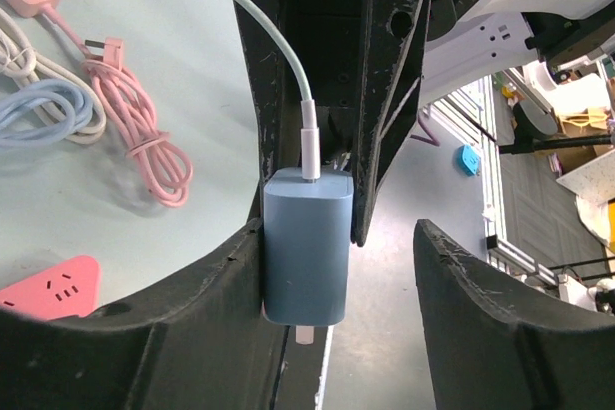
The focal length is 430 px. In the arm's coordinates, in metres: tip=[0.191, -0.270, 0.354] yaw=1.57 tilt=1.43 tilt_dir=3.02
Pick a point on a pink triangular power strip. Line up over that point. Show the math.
Pink triangular power strip: at (55, 294)
Going straight down, the gripper lands at: (92, 337)
Offset right in the image ≈ -0.043 m
Offset up in the image ≈ 0.026 m
Image right, in the arm's axes = (cos(yaw), sin(yaw)) = (cos(1.57), sin(1.57)) = (0.001, 1.000)
Image up, in the arm's axes = (-sin(yaw), cos(yaw)) = (-1.000, 0.001)
Move = offset right × image right + offset up × image up = -0.043 × (0.001, 1.000) + 0.026 × (-1.000, 0.001) = (-0.026, -0.043) m
Goal = tip + move = (0.191, -0.270) + (-0.026, -0.043) = (0.165, -0.313) m
Length of the move = √((-0.026)² + (-0.043)²) = 0.050 m
Already lined up (within 0.02 m)? 0.050 ≥ 0.02, so no
